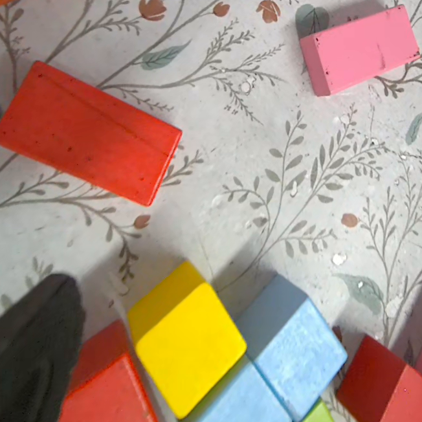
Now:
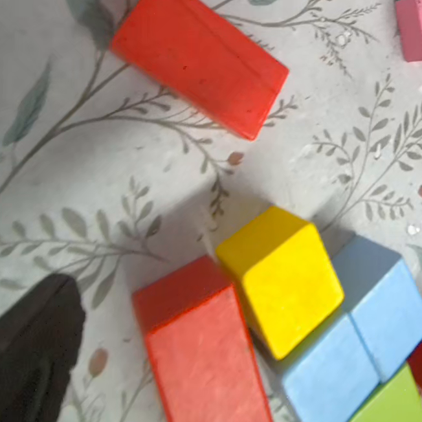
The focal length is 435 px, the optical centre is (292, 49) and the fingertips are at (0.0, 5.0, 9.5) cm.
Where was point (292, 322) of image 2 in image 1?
[192, 381]
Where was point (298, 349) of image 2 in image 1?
[201, 405]
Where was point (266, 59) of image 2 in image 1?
[157, 125]
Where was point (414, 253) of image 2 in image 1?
[342, 282]
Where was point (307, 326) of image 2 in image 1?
[208, 382]
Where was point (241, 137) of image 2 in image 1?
[138, 204]
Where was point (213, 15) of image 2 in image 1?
[97, 92]
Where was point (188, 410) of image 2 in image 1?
out of view
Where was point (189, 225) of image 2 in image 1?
[99, 293]
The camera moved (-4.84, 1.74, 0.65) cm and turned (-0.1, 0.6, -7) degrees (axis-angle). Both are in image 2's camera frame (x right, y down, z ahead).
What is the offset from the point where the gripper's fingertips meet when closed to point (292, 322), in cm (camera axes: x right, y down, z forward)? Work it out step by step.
Same point in image 1: (192, 381)
Lens distortion: small
Without the rotation = (192, 381) rotated by (0.1, -0.6, 7) degrees = (148, 366)
Parallax in x = 148 - 292 = -144 px
Pixels from centre = 148 - 292 = -144 px
Depth = (focal length * move right - pixels from centre * move ahead) / parallax = (435 * (-4.84) - (-144) * 0.65) / (-144) = (-2105.4 - (-93.6)) / (-144) = -2011.8 / (-144) = 14.0 cm
Right of the camera ≈ 0.0 cm
Down from the camera ≈ 8.3 cm
From the fingertips = (right, down, depth) - fingertips = (0.0, 8.3, 14.0) - (0.0, 5.0, 9.5) = (0.0, 3.3, 4.5) cm
Between the fingers? no
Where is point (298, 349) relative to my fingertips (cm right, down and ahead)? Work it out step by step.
Same point in image 1: (201, 405)
Lens distortion: small
Without the rotation = (201, 405) rotated by (0.1, -0.6, 7) degrees = (154, 391)
Parallax in x = 154 - 298 = -144 px
Pixels from centre = 154 - 292 = -138 px
Depth = (focal length * move right - pixels from centre * move ahead) / parallax = (435 * (-4.84) - (-138) * 0.65) / (-144) = (-2105.4 - (-89.7)) / (-144) = -2015.7 / (-144) = 14.0 cm
Right of the camera ≈ 0.2 cm
Down from the camera ≈ 9.1 cm
From the fingertips = (right, down, depth) - fingertips = (0.2, 9.1, 14.0) - (0.0, 5.0, 9.5) = (0.2, 4.1, 4.5) cm
Between the fingers? no
